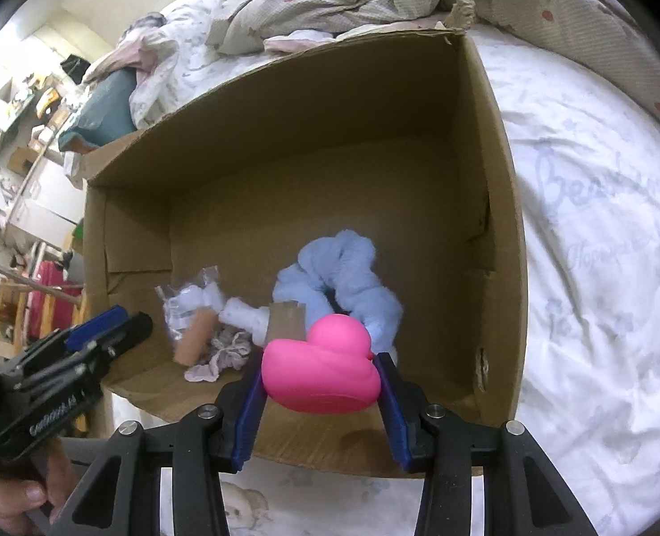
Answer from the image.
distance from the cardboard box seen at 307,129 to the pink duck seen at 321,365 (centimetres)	14.6
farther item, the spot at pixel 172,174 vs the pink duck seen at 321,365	spot at pixel 172,174
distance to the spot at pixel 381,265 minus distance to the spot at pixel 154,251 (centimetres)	-5.0
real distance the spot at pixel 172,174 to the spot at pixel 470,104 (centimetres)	22.1
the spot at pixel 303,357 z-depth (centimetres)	9.5
